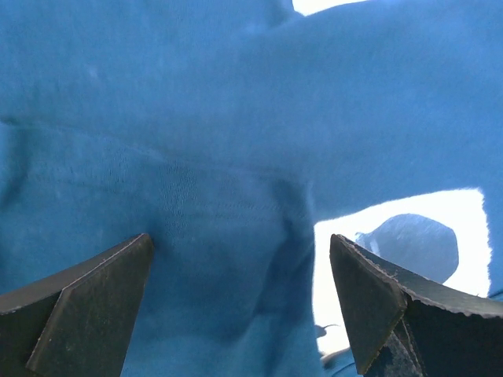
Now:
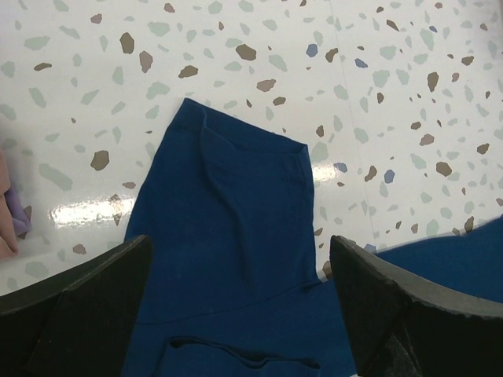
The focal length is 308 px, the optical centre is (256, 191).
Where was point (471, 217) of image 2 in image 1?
out of view
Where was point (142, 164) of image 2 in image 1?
out of view
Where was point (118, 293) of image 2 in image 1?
on the gripper
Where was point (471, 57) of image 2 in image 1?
out of view
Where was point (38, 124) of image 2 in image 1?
out of view
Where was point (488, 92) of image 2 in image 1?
out of view
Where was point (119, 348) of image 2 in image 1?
on the gripper
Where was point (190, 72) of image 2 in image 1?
out of view
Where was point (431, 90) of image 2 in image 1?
out of view
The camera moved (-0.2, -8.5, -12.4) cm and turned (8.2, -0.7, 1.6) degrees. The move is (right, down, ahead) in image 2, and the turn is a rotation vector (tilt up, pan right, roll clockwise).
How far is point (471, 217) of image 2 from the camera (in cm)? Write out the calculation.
Match in image 1: out of view, so can't triangulate
Depth by eye ≈ 34.5 cm
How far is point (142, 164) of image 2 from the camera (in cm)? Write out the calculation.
Match in image 1: out of view, so can't triangulate
Depth by eye ≈ 27.7 cm
